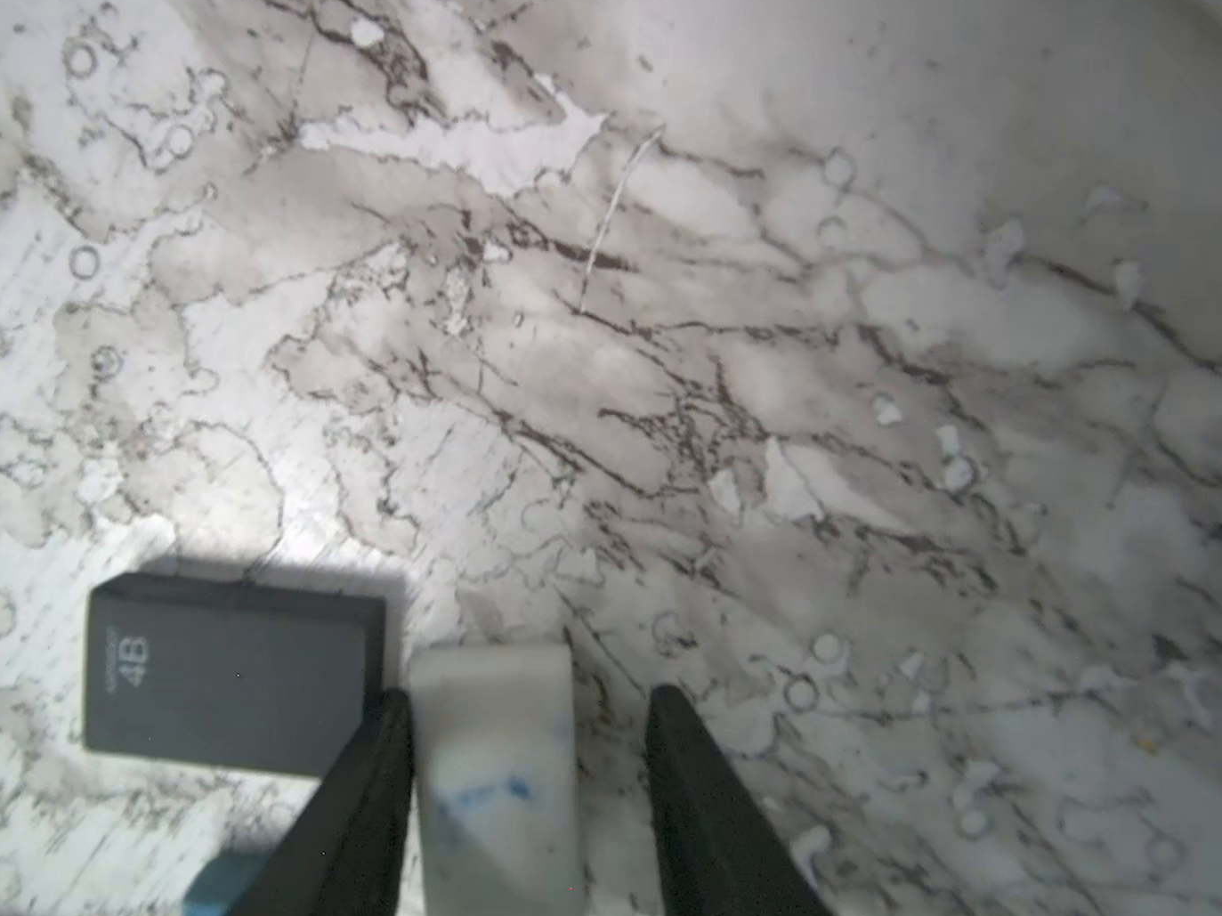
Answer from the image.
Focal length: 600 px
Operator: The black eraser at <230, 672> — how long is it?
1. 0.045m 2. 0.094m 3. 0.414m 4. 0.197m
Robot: 1
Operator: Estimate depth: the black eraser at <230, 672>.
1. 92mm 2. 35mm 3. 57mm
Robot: 1
